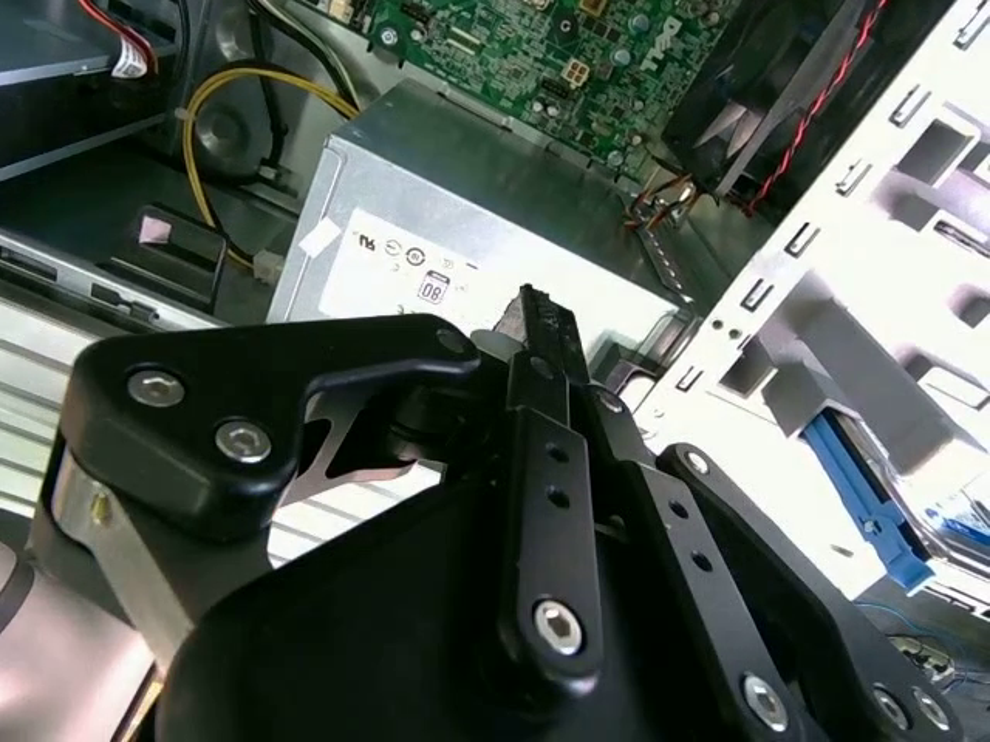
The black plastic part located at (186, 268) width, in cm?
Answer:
3.2
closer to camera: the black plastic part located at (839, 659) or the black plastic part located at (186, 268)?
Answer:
black plastic part located at (839, 659)
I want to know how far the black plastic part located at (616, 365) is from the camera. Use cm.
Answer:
22.2
